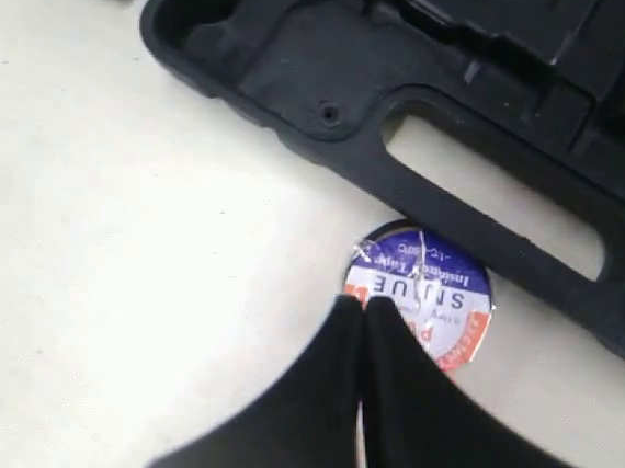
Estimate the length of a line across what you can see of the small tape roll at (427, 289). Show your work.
True size ≈ 5.3 cm
Opposite edges: (363, 241), (484, 335)
Size in pixels = √((484 - 363)² + (335 - 241)²) = 153 px
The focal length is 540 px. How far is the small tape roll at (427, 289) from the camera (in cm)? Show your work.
Depth = focal length × true size / size in pixels = 540 × 5.3 / 153 = 18.7 cm
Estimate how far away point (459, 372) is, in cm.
19.3
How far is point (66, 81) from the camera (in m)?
0.197
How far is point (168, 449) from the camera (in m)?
0.184
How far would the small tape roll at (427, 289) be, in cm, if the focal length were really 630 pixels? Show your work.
Depth = focal length × true size / size in pixels = 630 × 5.3 / 153 = 21.8 cm
